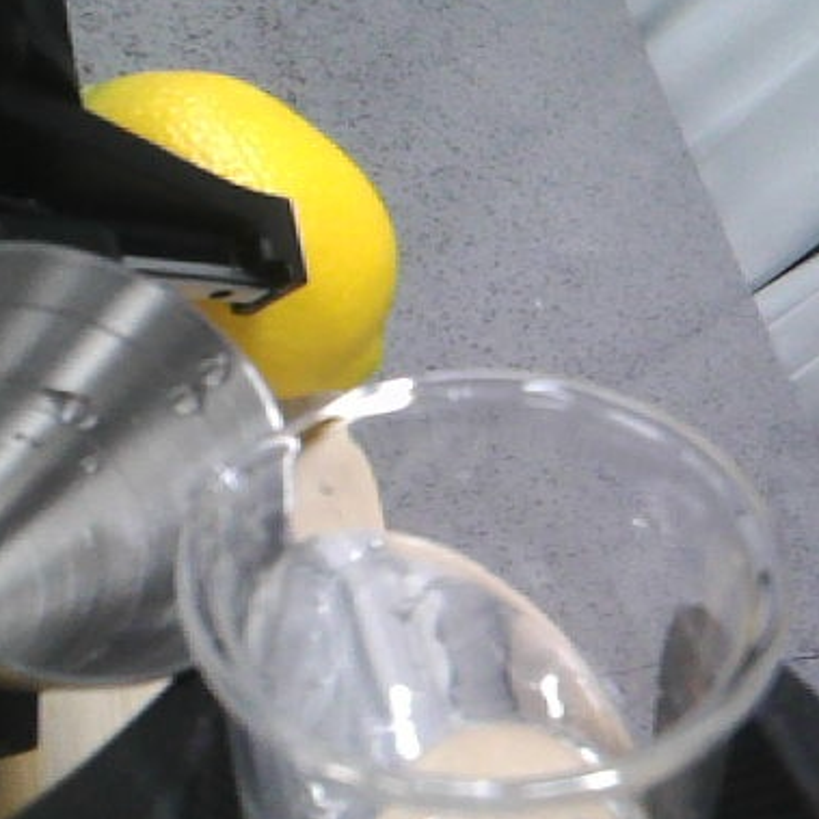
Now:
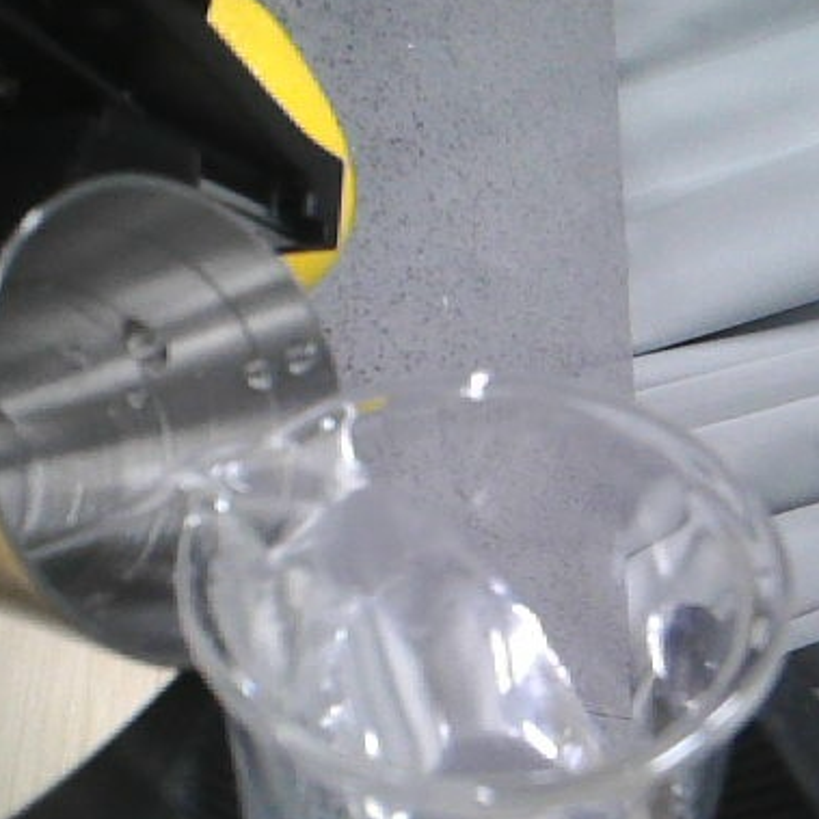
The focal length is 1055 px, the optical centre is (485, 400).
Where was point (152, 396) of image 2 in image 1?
moved
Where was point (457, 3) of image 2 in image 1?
[454, 25]
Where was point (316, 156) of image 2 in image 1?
moved
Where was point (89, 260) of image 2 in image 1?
moved
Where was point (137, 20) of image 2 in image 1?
moved
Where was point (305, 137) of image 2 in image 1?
moved
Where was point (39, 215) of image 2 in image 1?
moved
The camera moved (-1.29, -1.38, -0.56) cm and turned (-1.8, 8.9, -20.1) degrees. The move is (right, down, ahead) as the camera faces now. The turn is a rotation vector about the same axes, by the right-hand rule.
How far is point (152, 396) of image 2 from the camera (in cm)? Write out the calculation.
In image 1: it moved, so can't triangulate
Estimated depth ≈ 11.9 cm
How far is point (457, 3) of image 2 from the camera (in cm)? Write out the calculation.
In image 1: (454, 25)
Lens distortion: small
Corrected for the turn = (454, 25) rotated by (1.8, -8.9, 20.1) degrees = (430, -31)
Parallax in y = -31 - 3 = -34 px
Pixels from centre = -31 - 400 = -431 px
Depth = (focal length × move down - pixels from centre × move ahead) / parallax = (1055 × (-1.38) - (-431) × (-0.56)) / (-34) = (-1455.9 - 241.36) / (-34) = -1697.26 / (-34) = 49.9 cm
